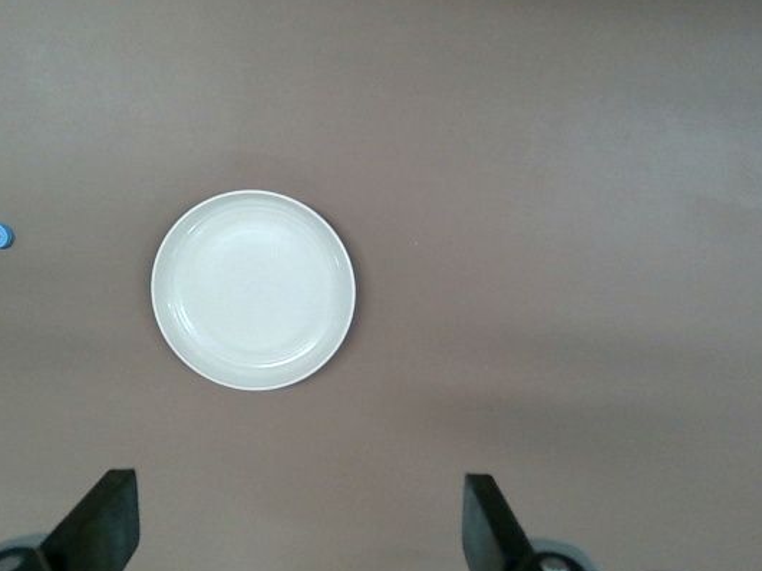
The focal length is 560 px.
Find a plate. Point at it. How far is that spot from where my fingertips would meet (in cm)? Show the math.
Where the fingertips would meet: at (305, 485), depth ≈ 16.4 cm
Plate: at (254, 274), depth ≈ 55.4 cm
Forward = object depth - fingertip depth = 55.4 - 16.4 = 39.0 cm
Right of the fingertips ≈ -7.6 cm
Down from the fingertips ≈ -6.8 cm
Total distance = √(forward² + right² + down²) = √(39.0² + (-7.6)² + (-6.8)²) = 40.3 cm
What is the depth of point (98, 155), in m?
0.543
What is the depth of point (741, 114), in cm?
52.8
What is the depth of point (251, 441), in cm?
59.1
